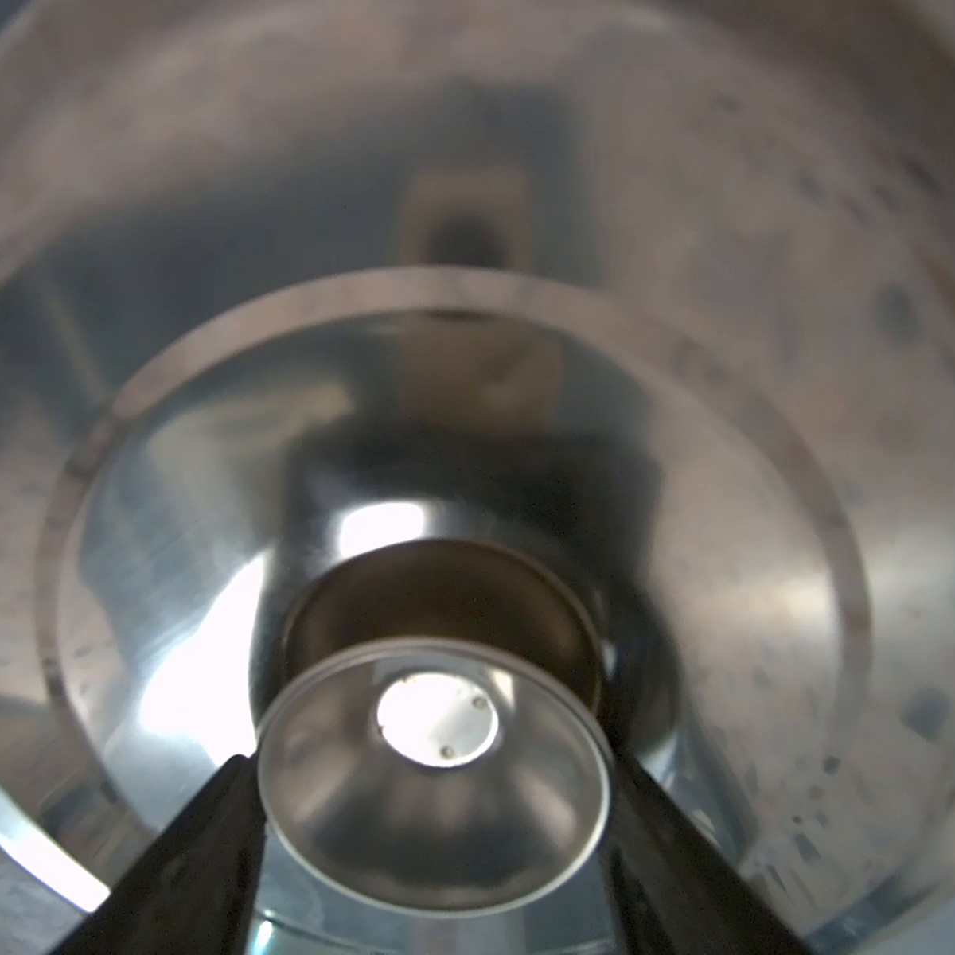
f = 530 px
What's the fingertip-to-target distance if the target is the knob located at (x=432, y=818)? The Euclidean distance from the gripper fingertips to the knob located at (x=432, y=818) is 7 mm.
